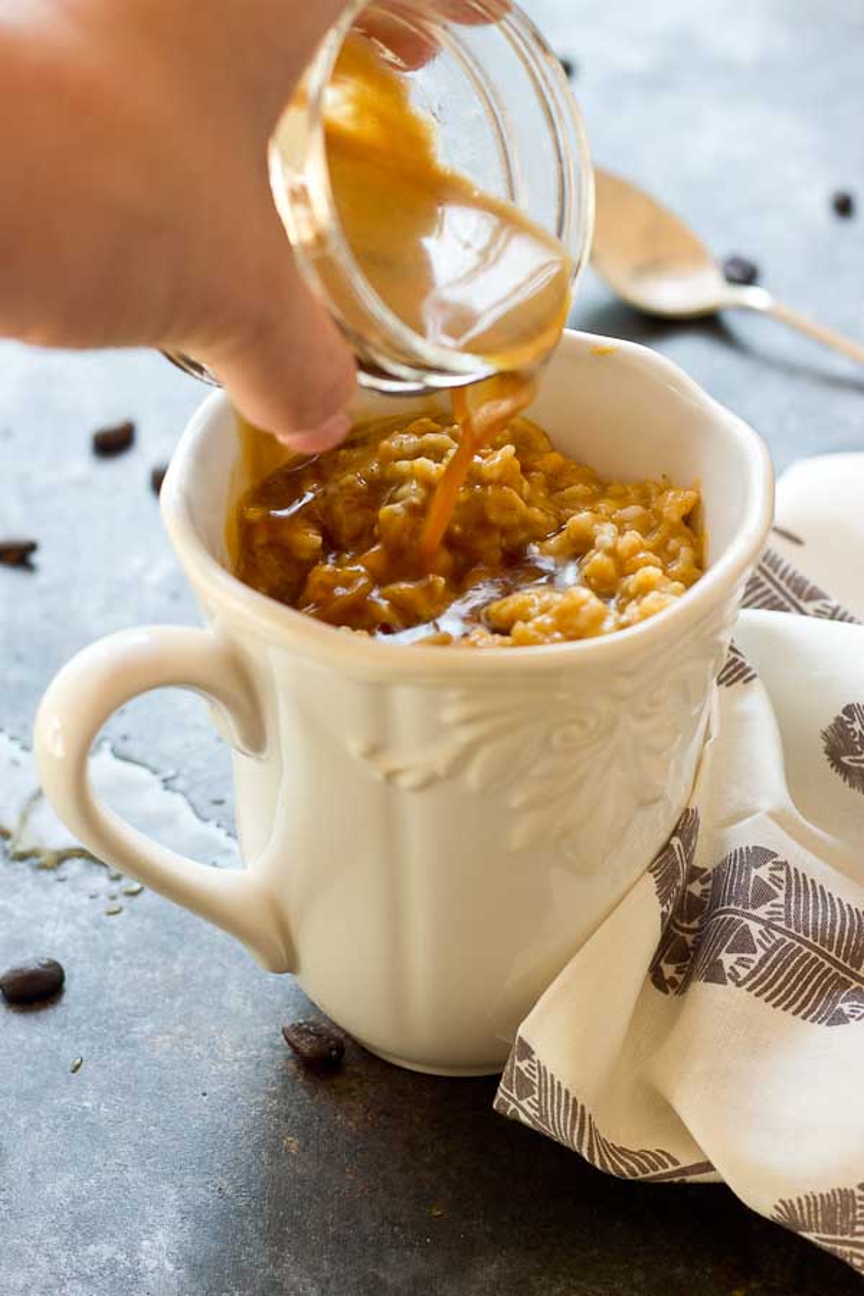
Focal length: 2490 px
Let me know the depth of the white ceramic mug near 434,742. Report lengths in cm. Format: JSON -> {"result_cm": 38.3}
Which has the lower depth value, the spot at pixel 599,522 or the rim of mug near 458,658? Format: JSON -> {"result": "rim of mug near 458,658"}
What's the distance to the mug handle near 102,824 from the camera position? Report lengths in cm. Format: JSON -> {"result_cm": 40.7}
